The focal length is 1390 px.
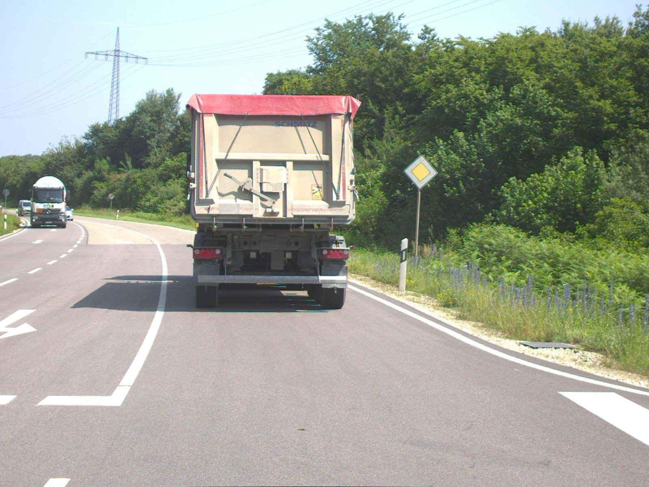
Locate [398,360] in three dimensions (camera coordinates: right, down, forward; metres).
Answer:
(0.81, 1.27, 15.27)

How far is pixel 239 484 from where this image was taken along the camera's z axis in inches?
323

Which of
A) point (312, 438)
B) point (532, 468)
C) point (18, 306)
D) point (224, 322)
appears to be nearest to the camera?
point (532, 468)

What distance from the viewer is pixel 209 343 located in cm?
1678

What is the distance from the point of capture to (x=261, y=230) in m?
20.8

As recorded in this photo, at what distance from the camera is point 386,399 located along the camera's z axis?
12089 mm

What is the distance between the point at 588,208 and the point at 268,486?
32.7 m

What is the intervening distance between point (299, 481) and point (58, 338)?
9.51m

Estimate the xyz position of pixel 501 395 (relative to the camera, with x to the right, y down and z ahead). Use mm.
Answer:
(1583, 1348, 12448)

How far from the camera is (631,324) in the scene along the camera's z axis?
17.7 m

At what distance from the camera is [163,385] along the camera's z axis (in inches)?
500

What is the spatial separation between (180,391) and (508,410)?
2.95 m

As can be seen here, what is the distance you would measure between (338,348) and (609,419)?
18.7ft

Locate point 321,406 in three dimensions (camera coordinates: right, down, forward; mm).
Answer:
(-27, 1346, 11535)

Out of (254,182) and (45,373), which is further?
(254,182)

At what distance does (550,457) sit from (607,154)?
34.5m

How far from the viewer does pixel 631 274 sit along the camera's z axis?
22759mm

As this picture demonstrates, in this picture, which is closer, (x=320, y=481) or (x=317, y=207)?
(x=320, y=481)

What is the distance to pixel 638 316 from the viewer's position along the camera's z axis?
1925 cm

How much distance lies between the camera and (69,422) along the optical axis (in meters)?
10.5

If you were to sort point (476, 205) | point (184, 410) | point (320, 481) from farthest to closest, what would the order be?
1. point (476, 205)
2. point (184, 410)
3. point (320, 481)

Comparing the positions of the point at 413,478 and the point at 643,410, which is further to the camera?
the point at 643,410

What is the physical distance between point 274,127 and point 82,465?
1298cm
